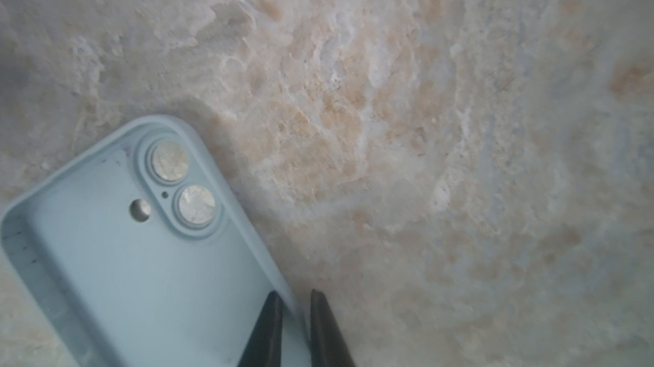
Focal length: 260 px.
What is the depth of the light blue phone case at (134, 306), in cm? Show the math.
Actual span: about 8.1 cm
Endpoints: (67, 347), (256, 233)
Span in the image = sqrt((256 - 67)^2 + (347 - 233)^2) = 221 px
Depth = focal length * actual span / span in the image = 260 * 8.1 / 221 = 9.5 cm
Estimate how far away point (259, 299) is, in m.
0.10
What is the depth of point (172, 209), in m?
0.10
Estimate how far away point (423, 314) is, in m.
0.10
